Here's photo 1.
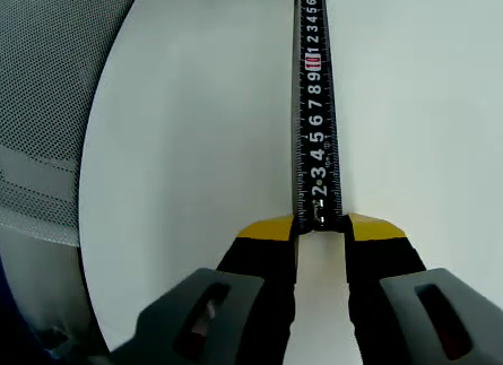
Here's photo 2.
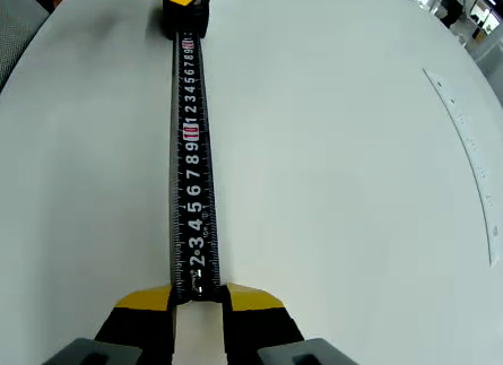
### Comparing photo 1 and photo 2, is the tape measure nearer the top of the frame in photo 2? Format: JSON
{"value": "no"}

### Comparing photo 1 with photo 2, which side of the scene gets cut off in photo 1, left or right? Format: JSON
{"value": "right"}

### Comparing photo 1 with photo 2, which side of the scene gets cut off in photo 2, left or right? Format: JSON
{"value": "left"}

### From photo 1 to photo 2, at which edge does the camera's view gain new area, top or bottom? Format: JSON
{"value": "top"}

